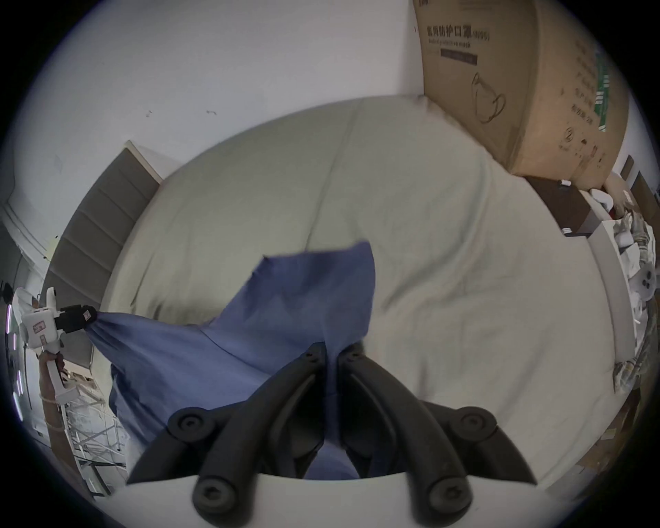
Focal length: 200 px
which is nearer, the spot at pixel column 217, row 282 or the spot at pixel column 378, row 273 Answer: The spot at pixel column 378, row 273.
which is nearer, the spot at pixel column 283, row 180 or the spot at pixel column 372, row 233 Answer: The spot at pixel column 372, row 233.
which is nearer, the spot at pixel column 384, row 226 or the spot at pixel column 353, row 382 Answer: The spot at pixel column 353, row 382.
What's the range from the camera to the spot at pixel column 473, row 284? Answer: Roughly 8 inches.
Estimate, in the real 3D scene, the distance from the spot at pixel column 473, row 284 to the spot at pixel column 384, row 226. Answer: Roughly 6 inches.
